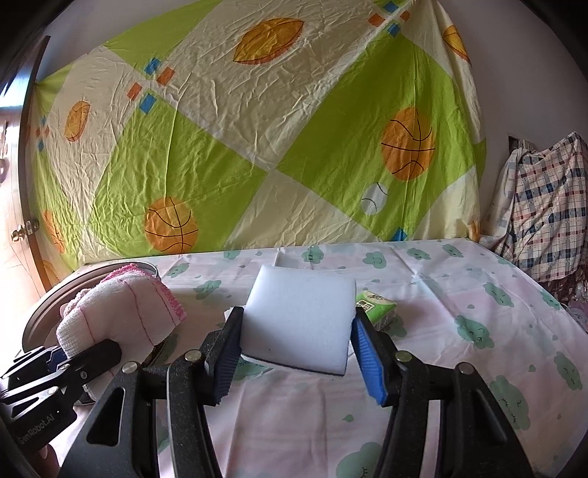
Query: In three-dimensional space, how far apart are the spot at <373, 331> and the spot at <161, 388>?
Result: Somewhere around 91 millimeters.
Query: In three-dimensional space, how far apart are the spot at <167, 333> and the spot at <307, 131>?
Result: Somewhere around 401 millimeters.
Query: In three-dimensional space, how far apart are the spot at <243, 184> and the spot at <159, 245>?
Result: Somewhere around 265 millimeters.
Query: Okay, the spot at <159, 245> versus the spot at <307, 131>: which one's closer to the camera?
Result: The spot at <307, 131> is closer.
Query: Work out how far the spot at <167, 333> is from the camera's viewpoint.
Result: I'd say 128 millimeters.
Query: From this vantage point, how far off is the spot at <243, 184>?
Result: Close to 428 millimeters.
